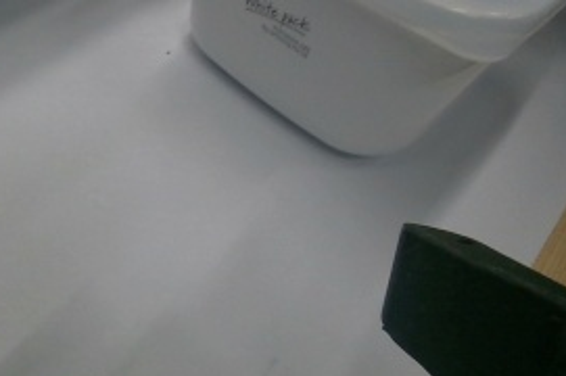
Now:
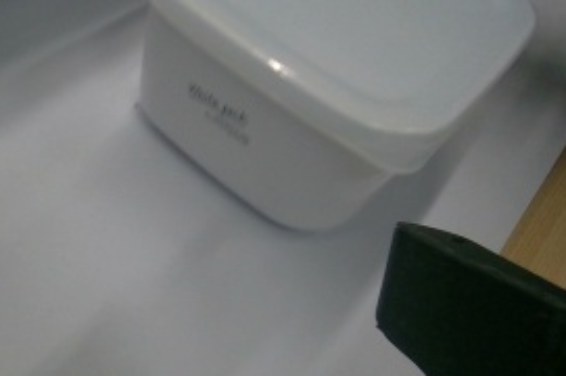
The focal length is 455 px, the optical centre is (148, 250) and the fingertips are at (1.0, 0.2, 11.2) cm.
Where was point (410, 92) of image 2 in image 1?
out of view
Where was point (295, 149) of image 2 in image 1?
[362, 56]
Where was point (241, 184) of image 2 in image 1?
[298, 110]
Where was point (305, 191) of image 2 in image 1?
[372, 107]
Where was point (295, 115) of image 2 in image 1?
[365, 12]
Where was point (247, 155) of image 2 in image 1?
[307, 71]
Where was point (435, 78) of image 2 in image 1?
out of view
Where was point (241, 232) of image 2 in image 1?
[297, 165]
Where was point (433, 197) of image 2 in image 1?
[510, 119]
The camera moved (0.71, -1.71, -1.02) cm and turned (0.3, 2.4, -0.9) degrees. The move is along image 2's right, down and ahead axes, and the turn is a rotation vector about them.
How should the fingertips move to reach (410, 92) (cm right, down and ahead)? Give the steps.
In image 1: out of view, so can't triangulate
Depth by eye: about 13.1 cm
Right of the camera = (x - centre x) * depth / focal length = (410 - 148) * 13.1 / 455 = 7.5 cm
Down from the camera = (y - centre y) * depth / focal length = (92 - 250) * 13.1 / 455 = -4.5 cm
Offset = (right, down, depth) - fingertips = (7.5, -4.5, 13.1) - (1.0, 0.2, 11.2) = (6.5, -4.7, 1.9) cm
Would the fingertips close on that exact spot? no
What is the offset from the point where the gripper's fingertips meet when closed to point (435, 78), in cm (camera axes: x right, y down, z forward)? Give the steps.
In image 1: out of view, so can't triangulate
Depth by eye: about 13.6 cm
Right of the camera = (x - centre x) * depth / focal length = (435 - 148) * 13.6 / 455 = 8.6 cm
Down from the camera = (y - centre y) * depth / focal length = (78 - 250) * 13.6 / 455 = -5.1 cm
Offset = (right, down, depth) - fingertips = (8.6, -5.1, 13.6) - (1.0, 0.2, 11.2) = (7.6, -5.3, 2.4) cm
Would the fingertips close on that exact spot? no
